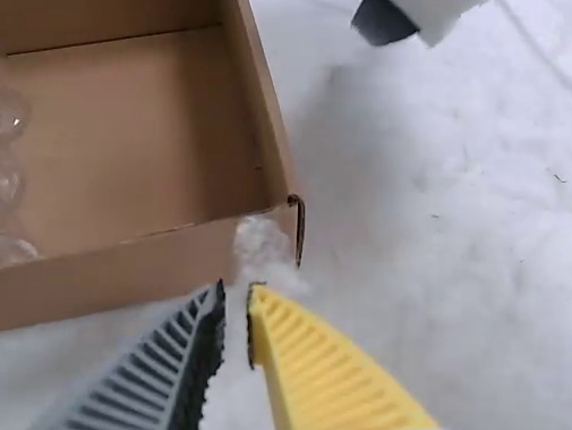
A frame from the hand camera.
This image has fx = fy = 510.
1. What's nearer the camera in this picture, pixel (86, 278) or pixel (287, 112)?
Pixel (86, 278).
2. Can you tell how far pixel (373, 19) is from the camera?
21.3 cm.
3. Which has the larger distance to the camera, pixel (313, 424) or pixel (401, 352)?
Pixel (401, 352).
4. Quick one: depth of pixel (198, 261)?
18.4 cm.
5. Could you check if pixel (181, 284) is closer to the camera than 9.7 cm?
No.
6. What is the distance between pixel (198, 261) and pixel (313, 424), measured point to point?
10.2 cm.
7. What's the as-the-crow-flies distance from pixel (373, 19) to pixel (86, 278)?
15.2 cm.
